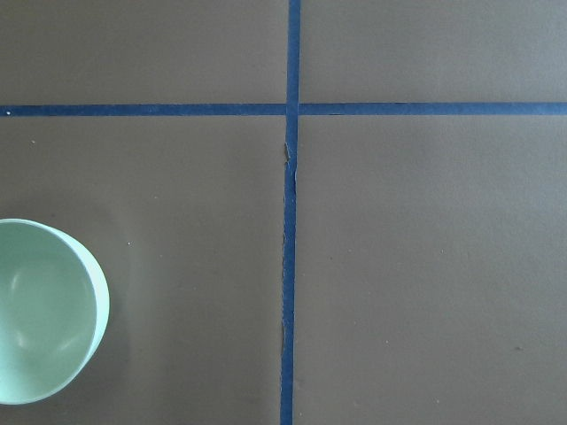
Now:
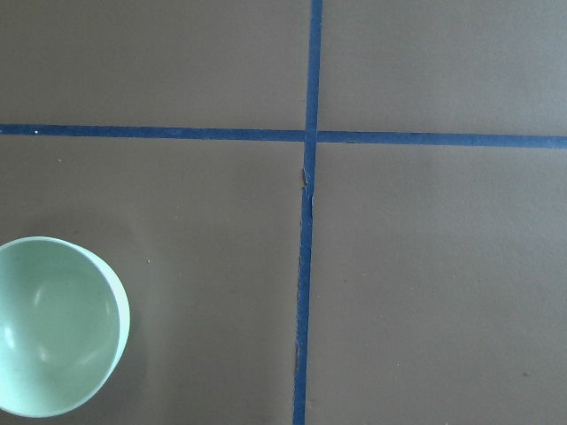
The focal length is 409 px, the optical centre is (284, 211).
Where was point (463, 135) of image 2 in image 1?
[450, 104]
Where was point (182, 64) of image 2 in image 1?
[157, 37]
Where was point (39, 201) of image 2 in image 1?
[14, 184]
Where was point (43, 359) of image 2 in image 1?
[22, 345]
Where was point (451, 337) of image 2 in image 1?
[441, 313]
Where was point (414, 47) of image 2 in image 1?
[397, 13]
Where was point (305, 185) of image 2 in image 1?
[287, 160]
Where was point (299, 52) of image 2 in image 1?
[279, 22]
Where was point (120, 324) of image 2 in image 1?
[97, 308]
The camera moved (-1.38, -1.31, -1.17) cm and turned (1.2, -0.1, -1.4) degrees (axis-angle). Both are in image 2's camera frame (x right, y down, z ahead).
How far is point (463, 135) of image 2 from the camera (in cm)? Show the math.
Match in image 1: (450, 104)
Lens distortion: small
Without the rotation = (450, 104) rotated by (-1.2, 0.1, 1.4) degrees = (452, 117)
Parallax in y = 117 − 135 = -18 px
Pixels from centre = 117 − 211 = -94 px
Depth = (focal length × move down − pixels from centre × move ahead) ÷ parallax = (409 × (-1.31) − (-94) × (-1.17)) ÷ (-18) = (-535.79 − 109.98) ÷ (-18) = -645.77 ÷ (-18) = 35.9 cm
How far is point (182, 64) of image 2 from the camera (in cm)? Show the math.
Match in image 1: (157, 37)
Lens distortion: small
Without the rotation = (157, 37) rotated by (-1.2, 0.1, 1.4) degrees = (163, 44)
Parallax in y = 44 − 64 = -20 px
Pixels from centre = 44 − 211 = -167 px
Depth = (focal length × move down − pixels from centre × move ahead) ÷ parallax = (409 × (-1.31) − (-167) × (-1.17)) ÷ (-20) = (-535.79 − 195.39) ÷ (-20) = -731.18 ÷ (-20) = 36.6 cm
